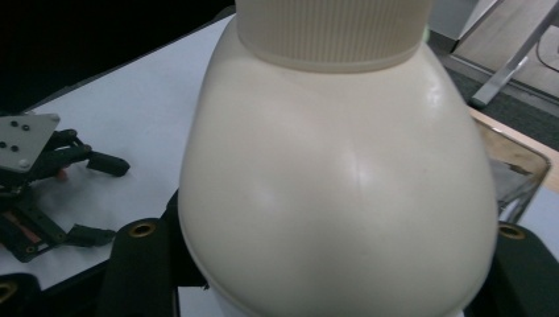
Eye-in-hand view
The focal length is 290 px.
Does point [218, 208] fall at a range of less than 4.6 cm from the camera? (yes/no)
no
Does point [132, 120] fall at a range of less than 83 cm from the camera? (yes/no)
yes
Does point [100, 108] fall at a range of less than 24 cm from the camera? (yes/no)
no
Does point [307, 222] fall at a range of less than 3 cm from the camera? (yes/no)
no
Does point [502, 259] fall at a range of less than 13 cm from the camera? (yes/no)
yes
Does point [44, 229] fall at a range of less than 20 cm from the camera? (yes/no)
no
